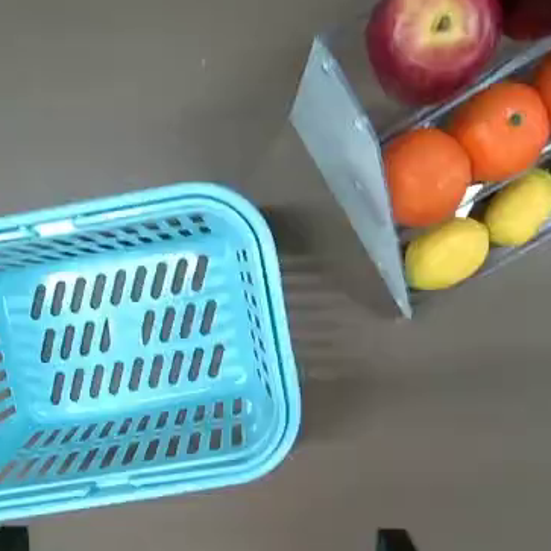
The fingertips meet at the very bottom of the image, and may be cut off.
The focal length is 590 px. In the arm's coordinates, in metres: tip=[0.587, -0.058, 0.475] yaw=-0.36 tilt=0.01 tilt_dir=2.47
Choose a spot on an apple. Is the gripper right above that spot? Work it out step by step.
Apple: pixel (541, 3)
Spot straight below the gripper: (241, 339)
Gap right in the picture: about 0.185 m
Gap up in the picture: about 0.230 m
Picture right, in the arm's axes = (cos(yaw), sin(yaw)) = (cos(-0.36), sin(-0.36)) = (0.936, -0.352)
Picture up, in the arm's axes = (-sin(yaw), cos(yaw)) = (0.352, 0.936)
Move = gap right * picture right + gap up * picture up = 0.185 * (0.936, -0.352) + 0.230 * (0.352, 0.936) = (0.254, 0.150) m
New position = tip + move = (0.587, -0.058) + (0.254, 0.150) = (0.841, 0.092) m
Length of the move = sqrt(0.254^2 + 0.150^2) = 0.295 m
Lined up (within 0.02 m)? 0.295 >= 0.02, so no
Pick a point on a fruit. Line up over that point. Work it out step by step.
Fruit: pixel (433, 28)
Spot straight below the gripper: (241, 339)
Gap right in the picture: about 0.117 m
Gap up in the picture: about 0.211 m
Picture right, in the arm's axes = (cos(yaw), sin(yaw)) = (cos(-0.36), sin(-0.36)) = (0.936, -0.352)
Picture up, in the arm's axes = (-sin(yaw), cos(yaw)) = (0.352, 0.936)
Move = gap right * picture right + gap up * picture up = 0.117 * (0.936, -0.352) + 0.211 * (0.352, 0.936) = (0.184, 0.156) m
New position = tip + move = (0.587, -0.058) + (0.184, 0.156) = (0.771, 0.098) m
Length of the move = sqrt(0.184^2 + 0.156^2) = 0.241 m
Lined up before the move (within 0.02 m)? 0.241 >= 0.02, so no
